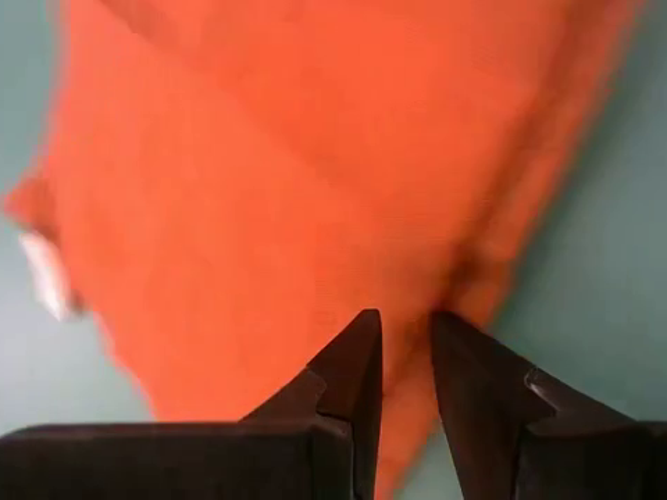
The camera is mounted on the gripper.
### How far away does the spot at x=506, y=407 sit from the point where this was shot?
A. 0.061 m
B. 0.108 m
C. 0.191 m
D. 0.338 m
A

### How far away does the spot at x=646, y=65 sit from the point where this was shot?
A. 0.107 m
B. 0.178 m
A

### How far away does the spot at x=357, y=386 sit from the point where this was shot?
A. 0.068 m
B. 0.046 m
A

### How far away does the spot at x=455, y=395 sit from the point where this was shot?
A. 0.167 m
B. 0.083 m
B

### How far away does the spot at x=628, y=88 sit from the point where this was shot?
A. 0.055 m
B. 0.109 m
B

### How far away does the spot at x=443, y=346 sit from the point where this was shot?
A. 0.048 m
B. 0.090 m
B

